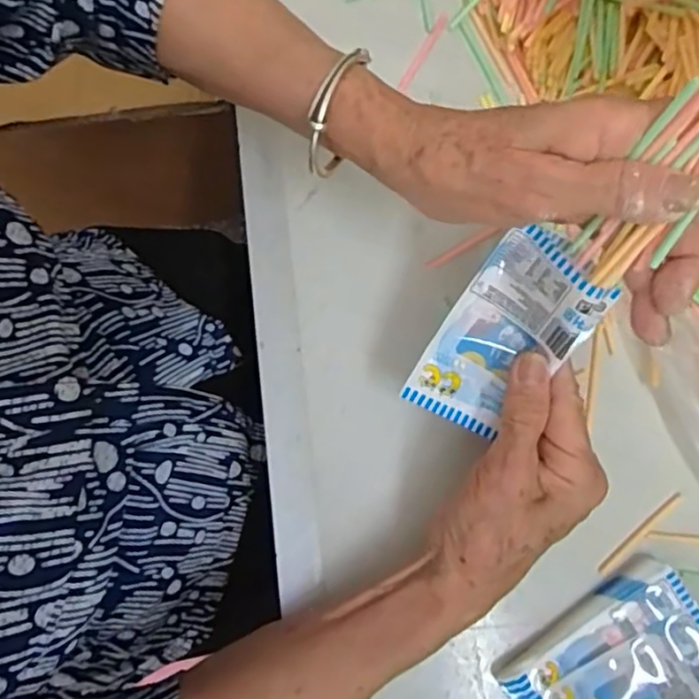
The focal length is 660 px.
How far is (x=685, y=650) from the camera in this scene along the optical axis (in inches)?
13.87

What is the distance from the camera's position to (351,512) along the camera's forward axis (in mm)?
383

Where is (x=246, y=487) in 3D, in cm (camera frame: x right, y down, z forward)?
(-7.2, 9.6, 46.3)

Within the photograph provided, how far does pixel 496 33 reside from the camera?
430 mm

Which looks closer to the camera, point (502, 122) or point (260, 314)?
point (502, 122)

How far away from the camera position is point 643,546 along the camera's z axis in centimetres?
37.1

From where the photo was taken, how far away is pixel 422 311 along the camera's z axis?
1.302ft

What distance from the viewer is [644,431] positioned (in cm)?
39.0

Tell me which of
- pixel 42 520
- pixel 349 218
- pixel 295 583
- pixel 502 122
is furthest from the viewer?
pixel 349 218

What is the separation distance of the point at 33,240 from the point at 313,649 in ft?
0.807

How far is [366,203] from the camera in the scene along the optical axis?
1.336ft

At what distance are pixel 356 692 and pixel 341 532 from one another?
0.298ft

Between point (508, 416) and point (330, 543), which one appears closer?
point (508, 416)

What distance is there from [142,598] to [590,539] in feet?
0.872

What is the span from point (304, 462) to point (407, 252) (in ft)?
0.458

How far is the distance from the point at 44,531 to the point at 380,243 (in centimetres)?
23.8

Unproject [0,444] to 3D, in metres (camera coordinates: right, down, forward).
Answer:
(-0.149, 0.041, 0.284)

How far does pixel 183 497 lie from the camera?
0.415m

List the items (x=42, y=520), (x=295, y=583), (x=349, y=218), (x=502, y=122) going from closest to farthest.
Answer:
(x=502, y=122) < (x=42, y=520) < (x=295, y=583) < (x=349, y=218)

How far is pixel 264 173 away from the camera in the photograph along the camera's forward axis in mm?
404

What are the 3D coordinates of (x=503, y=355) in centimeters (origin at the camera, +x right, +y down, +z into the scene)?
(7.7, 0.3, 33.0)

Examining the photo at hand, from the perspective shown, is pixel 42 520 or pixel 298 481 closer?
pixel 42 520

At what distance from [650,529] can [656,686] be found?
8.0 cm
